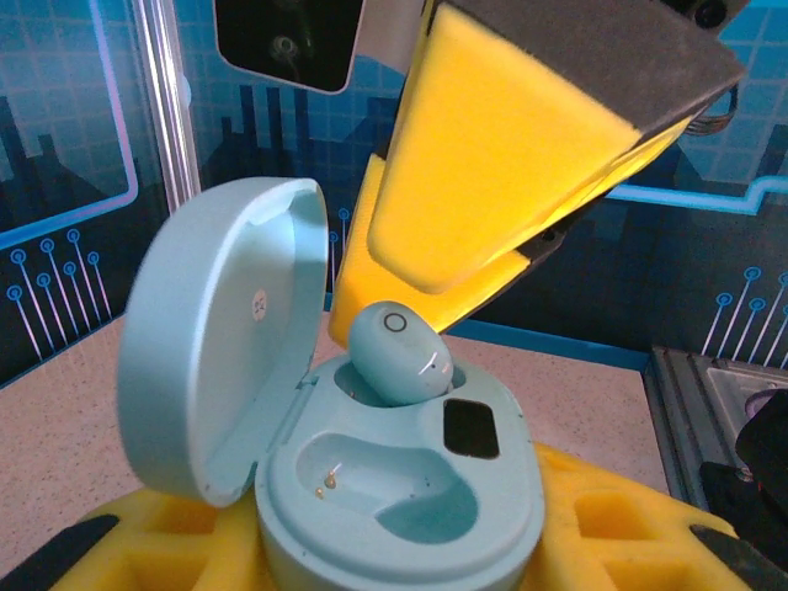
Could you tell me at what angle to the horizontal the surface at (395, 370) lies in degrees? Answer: About 55°.
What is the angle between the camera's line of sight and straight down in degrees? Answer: About 62°.
